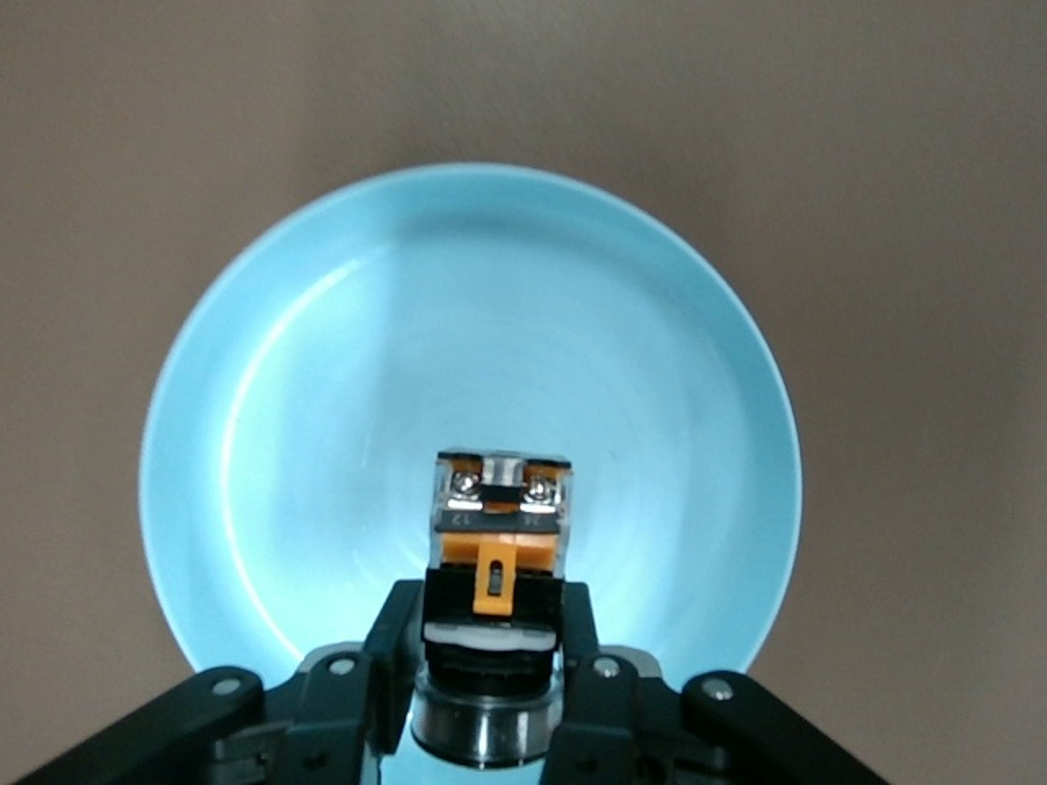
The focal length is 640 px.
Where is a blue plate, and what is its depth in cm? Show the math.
Position in the image: (431, 309)
Opposite edges: (148, 424), (794, 426)
Apparent size = sqrt((794 - 148)**2 + (426 - 424)**2) = 646 px
Real size ~ 17.9 cm
Depth = focal length * real size / apparent size = 640 * 17.9 / 646 = 17.7 cm
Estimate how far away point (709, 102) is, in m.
0.192
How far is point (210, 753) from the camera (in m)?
0.100
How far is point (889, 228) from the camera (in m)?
0.197
